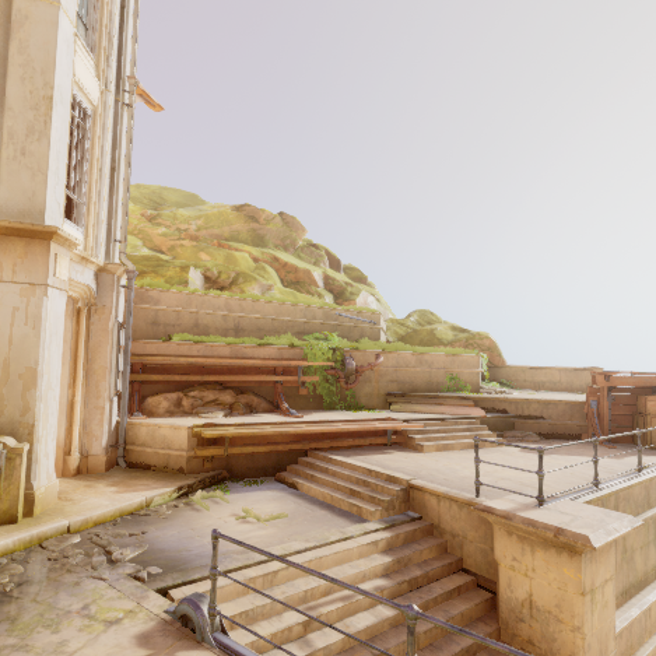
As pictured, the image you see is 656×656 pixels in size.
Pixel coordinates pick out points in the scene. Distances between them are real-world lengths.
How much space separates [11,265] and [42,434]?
2.72 m

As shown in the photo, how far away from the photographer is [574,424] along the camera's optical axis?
47.7 ft

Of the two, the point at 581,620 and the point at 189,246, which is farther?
the point at 189,246

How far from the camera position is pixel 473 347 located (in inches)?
831

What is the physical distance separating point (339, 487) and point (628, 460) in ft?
25.0

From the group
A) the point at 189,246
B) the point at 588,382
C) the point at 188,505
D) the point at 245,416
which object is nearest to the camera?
the point at 188,505

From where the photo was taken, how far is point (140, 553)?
598 cm

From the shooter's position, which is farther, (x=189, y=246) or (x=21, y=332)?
(x=189, y=246)

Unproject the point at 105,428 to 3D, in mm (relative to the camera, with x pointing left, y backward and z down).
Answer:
(4862, -9356, 2191)

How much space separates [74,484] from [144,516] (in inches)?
79.0

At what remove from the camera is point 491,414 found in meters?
14.4

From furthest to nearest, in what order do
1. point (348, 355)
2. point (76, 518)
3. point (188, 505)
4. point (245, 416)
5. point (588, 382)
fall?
point (588, 382)
point (348, 355)
point (245, 416)
point (188, 505)
point (76, 518)

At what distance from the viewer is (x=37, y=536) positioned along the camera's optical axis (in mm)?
5947

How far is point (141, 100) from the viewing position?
1166cm

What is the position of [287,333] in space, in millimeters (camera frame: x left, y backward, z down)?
(1454, -15299, 196)

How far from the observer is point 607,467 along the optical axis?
419 inches

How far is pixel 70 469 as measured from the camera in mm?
8840

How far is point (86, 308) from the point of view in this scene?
9.17 m

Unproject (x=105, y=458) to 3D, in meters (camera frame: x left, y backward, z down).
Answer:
(4.82, -9.26, 2.80)

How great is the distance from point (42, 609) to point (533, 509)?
634 cm

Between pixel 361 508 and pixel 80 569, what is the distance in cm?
456

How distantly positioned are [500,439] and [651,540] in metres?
3.93

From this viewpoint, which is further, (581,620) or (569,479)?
(569,479)
